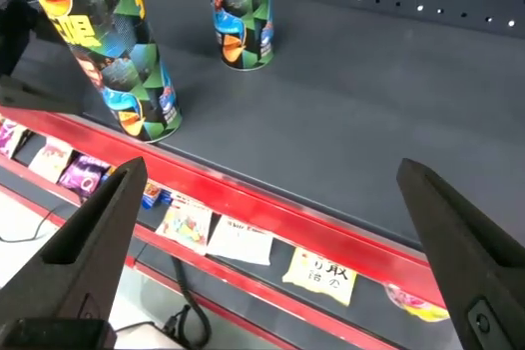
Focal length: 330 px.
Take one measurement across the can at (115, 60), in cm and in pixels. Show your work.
Physical size ≈ 5.9 cm
Opposite edges: (89, 76), (153, 38)
Size in pixels = √((153 − 89)² + (76 − 38)²) = 74 px
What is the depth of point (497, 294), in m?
0.07
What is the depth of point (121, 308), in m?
1.15
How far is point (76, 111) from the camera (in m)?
0.33
